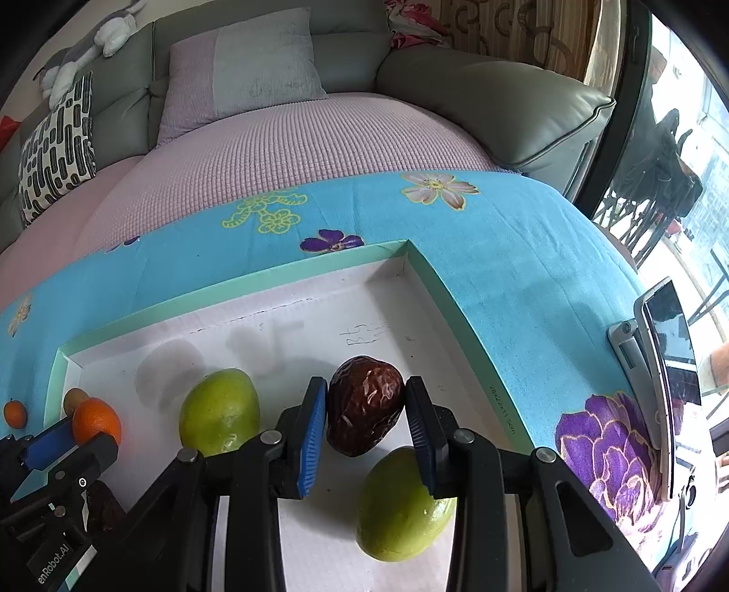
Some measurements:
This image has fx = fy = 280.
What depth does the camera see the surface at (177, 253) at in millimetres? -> 206 millimetres
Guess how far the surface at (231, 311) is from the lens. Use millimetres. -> 164 millimetres
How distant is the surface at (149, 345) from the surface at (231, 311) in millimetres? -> 72 millimetres
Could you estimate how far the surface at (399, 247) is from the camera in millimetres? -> 170 millimetres
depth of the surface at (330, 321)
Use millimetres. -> 167 millimetres
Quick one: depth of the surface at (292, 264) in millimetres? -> 157 millimetres
